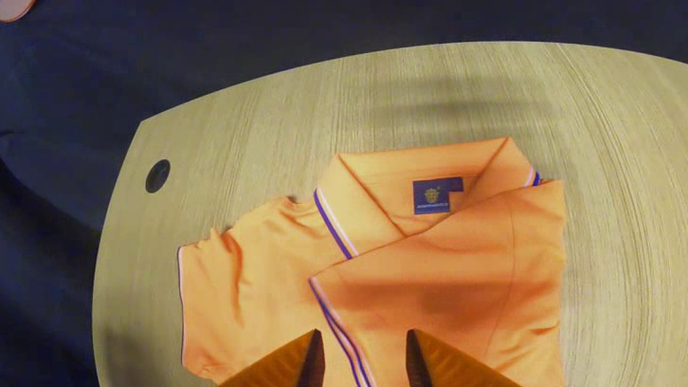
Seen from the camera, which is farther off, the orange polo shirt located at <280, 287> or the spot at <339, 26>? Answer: the spot at <339, 26>
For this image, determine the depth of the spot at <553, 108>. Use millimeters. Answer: about 233 millimeters
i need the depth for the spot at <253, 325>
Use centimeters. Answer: about 23.3 centimeters
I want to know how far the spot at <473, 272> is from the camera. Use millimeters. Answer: about 189 millimeters
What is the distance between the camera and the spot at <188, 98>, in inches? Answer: about 16.9 inches
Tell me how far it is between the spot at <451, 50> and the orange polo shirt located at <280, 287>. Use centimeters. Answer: about 33.7 centimeters
